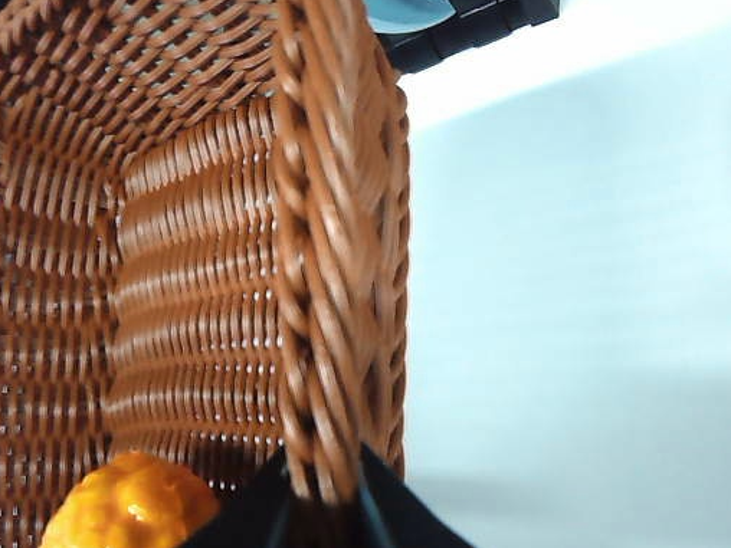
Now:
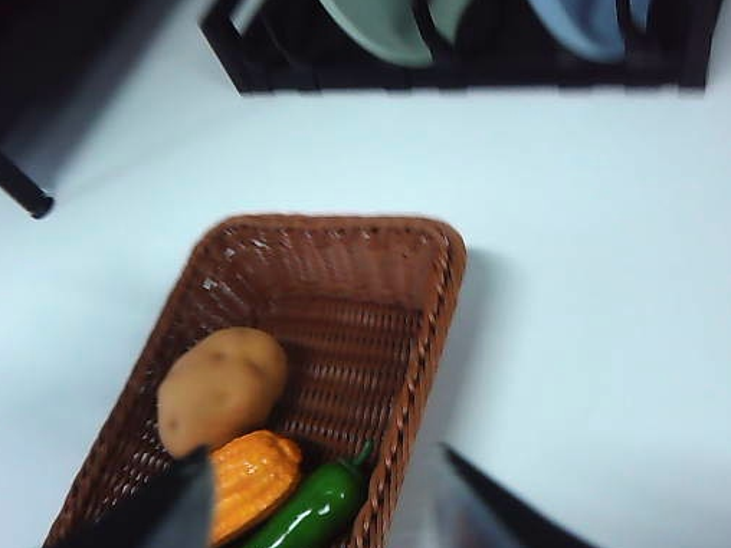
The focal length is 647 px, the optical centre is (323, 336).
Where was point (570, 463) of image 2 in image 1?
[521, 513]
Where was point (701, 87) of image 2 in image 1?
[552, 9]
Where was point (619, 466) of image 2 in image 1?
[573, 504]
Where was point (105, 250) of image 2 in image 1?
hidden
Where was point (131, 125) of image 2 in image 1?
hidden
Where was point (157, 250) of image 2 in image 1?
hidden
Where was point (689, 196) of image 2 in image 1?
[571, 144]
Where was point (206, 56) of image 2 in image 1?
hidden
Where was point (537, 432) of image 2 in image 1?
[478, 483]
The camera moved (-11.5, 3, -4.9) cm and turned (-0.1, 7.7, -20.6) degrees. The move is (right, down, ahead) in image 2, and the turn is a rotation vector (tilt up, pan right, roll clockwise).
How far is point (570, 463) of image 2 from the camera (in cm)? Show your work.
Match in image 1: (521, 513)
Lens distortion: small
Corrected for the turn = (521, 513) rotated by (0.1, -7.7, 20.6) degrees = (359, 549)
Parallax in x = 359 - 570 = -211 px
Pixels from centre = 359 - 323 = 36 px
Depth = (focal length · move right - pixels from centre · move ahead) / parallax = (647 · (-11.5) - 36 · (-4.9)) / (-211) = (-7440.5 - (-176.4)) / (-211) = -7264.1 / (-211) = 34.4 cm
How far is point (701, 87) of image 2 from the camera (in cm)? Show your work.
Match in image 1: (552, 9)
Lens distortion: small
Corrected for the turn = (552, 9) rotated by (0.1, -7.7, 20.6) degrees = (554, 105)
Parallax in x = 554 - 701 = -147 px
Pixels from centre = 554 - 323 = 231 px
Depth = (focal length · move right - pixels from centre · move ahead) / parallax = (647 · (-11.5) - 231 · (-4.9)) / (-147) = (-7440.5 - (-1131.9)) / (-147) = -6308.6 / (-147) = 42.9 cm
